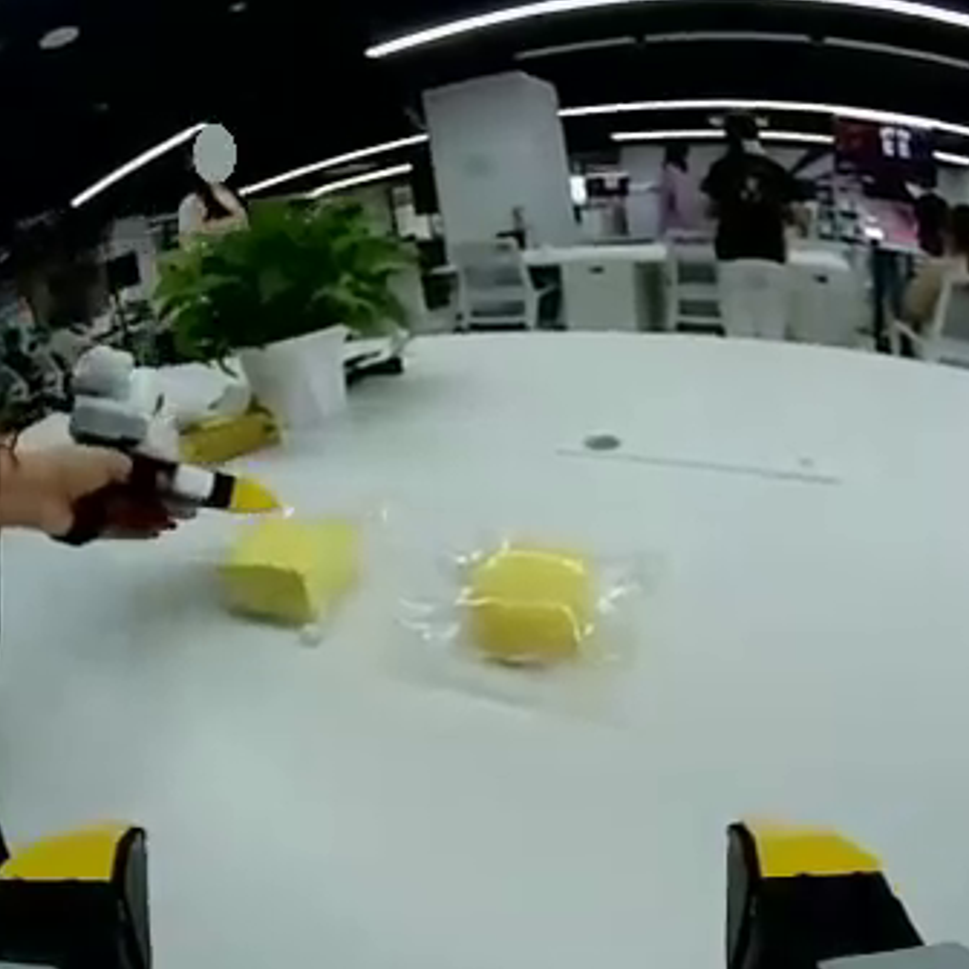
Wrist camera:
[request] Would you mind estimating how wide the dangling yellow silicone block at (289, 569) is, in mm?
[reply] 95 mm
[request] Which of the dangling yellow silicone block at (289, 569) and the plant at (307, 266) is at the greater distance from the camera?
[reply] The plant
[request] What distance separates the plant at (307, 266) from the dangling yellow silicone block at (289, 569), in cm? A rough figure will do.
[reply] 51 cm
